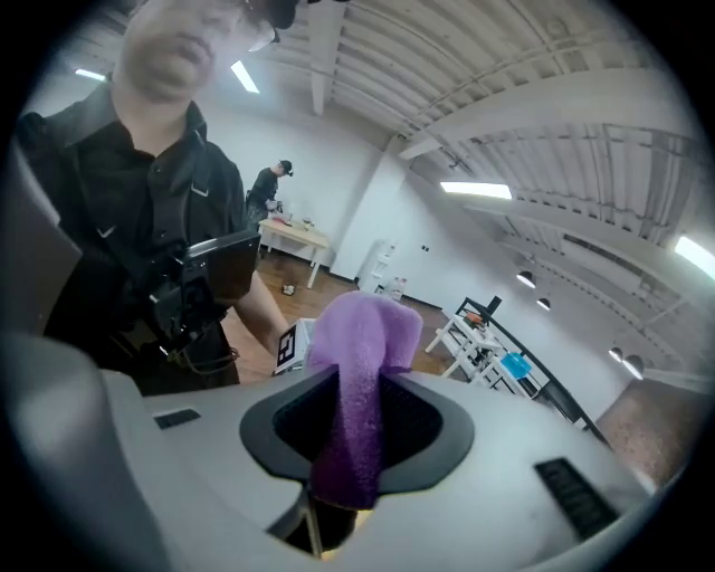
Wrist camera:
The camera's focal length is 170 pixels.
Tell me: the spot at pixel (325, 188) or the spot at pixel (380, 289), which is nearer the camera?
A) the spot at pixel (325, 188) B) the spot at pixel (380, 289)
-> A) the spot at pixel (325, 188)
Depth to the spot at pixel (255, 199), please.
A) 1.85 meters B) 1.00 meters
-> A) 1.85 meters
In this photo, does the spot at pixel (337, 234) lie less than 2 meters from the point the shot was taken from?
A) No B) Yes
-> A) No
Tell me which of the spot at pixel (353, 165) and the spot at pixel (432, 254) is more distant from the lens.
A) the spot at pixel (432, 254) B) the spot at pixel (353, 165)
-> A) the spot at pixel (432, 254)
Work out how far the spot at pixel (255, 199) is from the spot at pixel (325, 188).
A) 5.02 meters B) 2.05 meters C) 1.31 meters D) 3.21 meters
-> C) 1.31 meters
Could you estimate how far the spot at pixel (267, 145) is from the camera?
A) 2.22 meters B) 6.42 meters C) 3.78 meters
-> A) 2.22 meters
